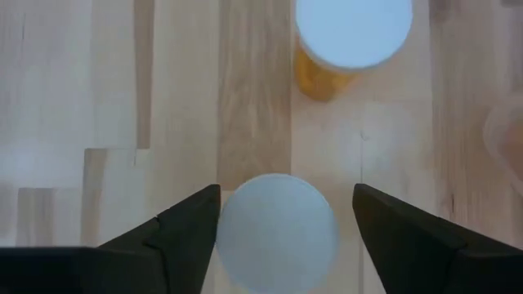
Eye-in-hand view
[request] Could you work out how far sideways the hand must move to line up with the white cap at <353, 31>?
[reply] 2.4 centimeters to the right
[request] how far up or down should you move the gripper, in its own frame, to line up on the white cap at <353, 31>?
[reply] 6.2 centimeters up
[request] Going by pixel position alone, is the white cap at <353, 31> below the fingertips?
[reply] no
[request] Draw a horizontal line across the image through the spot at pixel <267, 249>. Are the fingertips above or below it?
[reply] above
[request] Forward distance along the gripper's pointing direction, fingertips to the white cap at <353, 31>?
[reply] 1.5 centimeters
